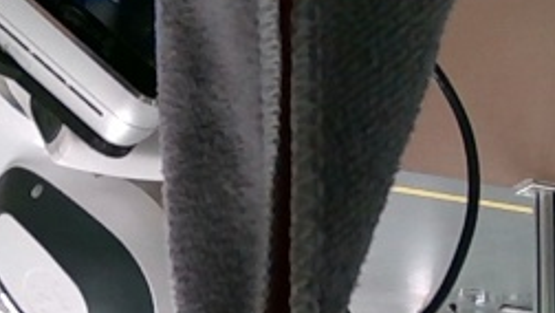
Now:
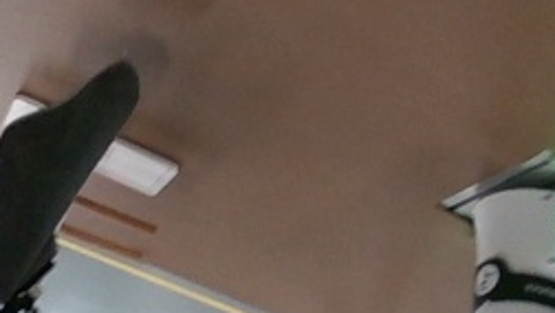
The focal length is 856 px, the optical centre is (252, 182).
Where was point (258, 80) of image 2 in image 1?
out of view
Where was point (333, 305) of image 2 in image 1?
[503, 144]
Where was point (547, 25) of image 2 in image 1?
out of view
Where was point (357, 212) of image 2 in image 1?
[514, 6]
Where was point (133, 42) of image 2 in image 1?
out of view
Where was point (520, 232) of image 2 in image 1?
out of view
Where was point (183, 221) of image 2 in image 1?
hidden
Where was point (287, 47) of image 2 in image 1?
out of view
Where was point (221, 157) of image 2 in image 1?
out of view
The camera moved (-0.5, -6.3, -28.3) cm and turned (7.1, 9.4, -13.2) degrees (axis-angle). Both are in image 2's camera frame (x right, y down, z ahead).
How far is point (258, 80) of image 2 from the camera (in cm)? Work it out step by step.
Match in image 1: out of view, so can't triangulate
Estimated depth ≈ 97.1 cm
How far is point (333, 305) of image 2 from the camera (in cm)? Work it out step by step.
Match in image 1: (503, 144)
Lens distortion: small
Corrected for the turn = (503, 144) rotated by (-7.1, -9.4, 13.2) degrees = (348, 290)
Parallax in x = 348 - 333 = 15 px
Pixels from centre = 348 - 252 = 96 px
Depth = (focal length · move right - pixels from centre · move ahead) / parallax = (856 · (-0.5) - 96 · (-28.3)) / 15 = (-428 - (-2716.8)) / 15 = 2288.8 / 15 = 152.6 cm
